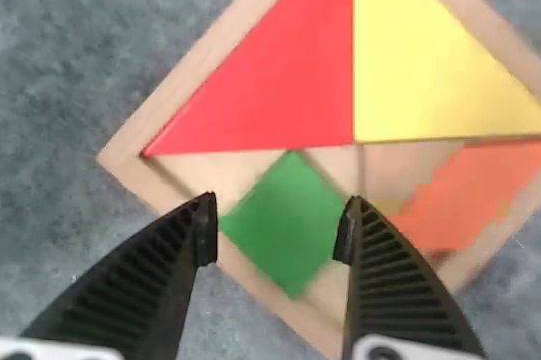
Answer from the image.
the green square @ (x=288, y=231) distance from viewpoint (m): 0.153
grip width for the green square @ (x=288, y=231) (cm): 3.8
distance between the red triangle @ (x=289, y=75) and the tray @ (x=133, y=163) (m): 0.058
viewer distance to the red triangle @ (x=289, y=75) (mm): 144
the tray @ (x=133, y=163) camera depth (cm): 14.9
